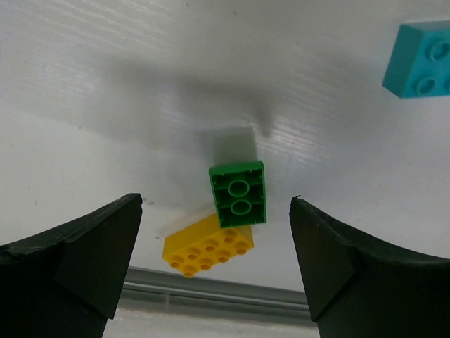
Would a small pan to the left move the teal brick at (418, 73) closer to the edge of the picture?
yes
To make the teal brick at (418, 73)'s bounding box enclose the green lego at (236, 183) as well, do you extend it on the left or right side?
left
